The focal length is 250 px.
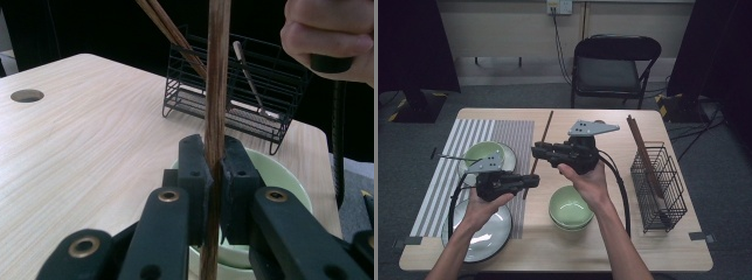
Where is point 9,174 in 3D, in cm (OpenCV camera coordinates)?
(-20.5, 4.0, 28.8)

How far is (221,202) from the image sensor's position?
8.6 centimetres

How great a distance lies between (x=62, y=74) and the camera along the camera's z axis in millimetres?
521

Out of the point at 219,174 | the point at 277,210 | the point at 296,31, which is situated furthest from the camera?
the point at 296,31

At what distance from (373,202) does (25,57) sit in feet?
6.745

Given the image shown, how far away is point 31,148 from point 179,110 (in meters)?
0.224

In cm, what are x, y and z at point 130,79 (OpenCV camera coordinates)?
(-12.5, -13.2, 55.6)

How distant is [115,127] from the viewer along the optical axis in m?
0.401

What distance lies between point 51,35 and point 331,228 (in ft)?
5.142

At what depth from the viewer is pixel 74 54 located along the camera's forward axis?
4.783ft

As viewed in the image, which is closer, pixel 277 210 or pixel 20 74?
pixel 277 210

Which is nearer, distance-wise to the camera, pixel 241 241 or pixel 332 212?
pixel 241 241

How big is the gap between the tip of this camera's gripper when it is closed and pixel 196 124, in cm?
34.4

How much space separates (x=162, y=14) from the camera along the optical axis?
1.127ft

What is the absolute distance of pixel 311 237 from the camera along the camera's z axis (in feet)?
0.184

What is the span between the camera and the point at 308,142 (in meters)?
0.477

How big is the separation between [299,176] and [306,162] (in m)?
0.048

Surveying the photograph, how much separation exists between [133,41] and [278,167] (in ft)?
4.009

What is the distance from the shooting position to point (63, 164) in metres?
0.317

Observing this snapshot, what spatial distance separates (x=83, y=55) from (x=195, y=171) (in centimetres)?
64.2

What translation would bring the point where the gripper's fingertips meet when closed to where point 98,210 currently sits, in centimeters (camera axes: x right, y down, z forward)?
(-10.3, 6.9, 15.8)

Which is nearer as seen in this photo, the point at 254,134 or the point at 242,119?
the point at 254,134

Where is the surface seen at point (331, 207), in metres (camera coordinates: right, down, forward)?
(0.196, 0.091, 0.345)

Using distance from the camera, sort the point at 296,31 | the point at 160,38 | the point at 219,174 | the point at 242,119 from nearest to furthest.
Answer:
the point at 219,174 → the point at 296,31 → the point at 242,119 → the point at 160,38

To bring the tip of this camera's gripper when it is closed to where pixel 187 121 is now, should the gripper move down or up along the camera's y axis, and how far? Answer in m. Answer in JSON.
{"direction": "up", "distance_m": 0.040}

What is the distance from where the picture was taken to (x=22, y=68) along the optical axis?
140.0 centimetres

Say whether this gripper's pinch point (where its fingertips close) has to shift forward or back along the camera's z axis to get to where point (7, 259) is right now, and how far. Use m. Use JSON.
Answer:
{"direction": "forward", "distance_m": 0.101}
